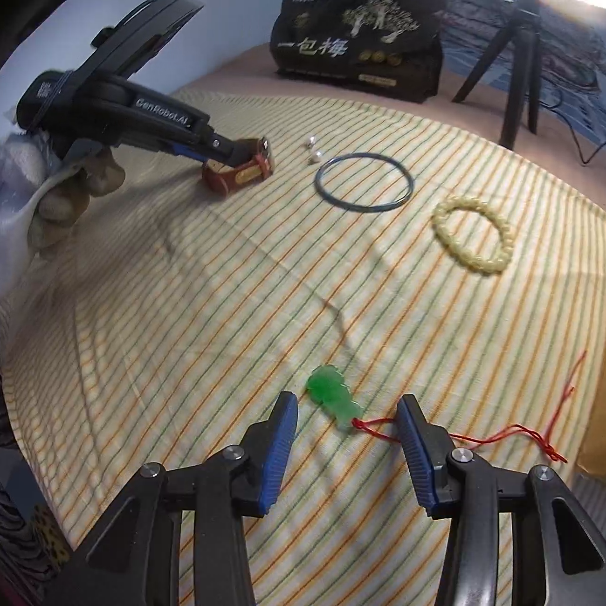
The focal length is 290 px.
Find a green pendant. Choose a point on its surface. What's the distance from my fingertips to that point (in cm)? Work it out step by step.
Where the fingertips would meet: pixel (345, 402), depth ≈ 12.9 cm
Green pendant: pixel (334, 396), depth ≈ 12.7 cm
Ahead = object depth - fingertip depth = 12.7 - 12.9 = -0.2 cm
Right of the fingertips ≈ -0.5 cm
Down from the fingertips ≈ -0.3 cm
Straight-line distance = √(ahead² + right² + down²) = √((-0.2)² + (-0.5)² + (-0.3)²) = 0.6 cm
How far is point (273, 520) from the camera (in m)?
0.105
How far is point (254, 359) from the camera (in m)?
0.136
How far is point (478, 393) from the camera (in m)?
0.126
